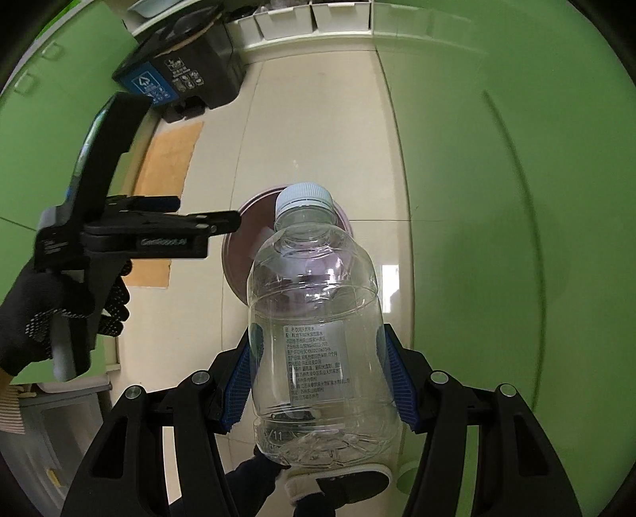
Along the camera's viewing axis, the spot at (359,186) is 0.45 metres out.
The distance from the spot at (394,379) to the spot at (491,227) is 0.18 metres.
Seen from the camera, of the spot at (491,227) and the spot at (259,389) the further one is the spot at (491,227).
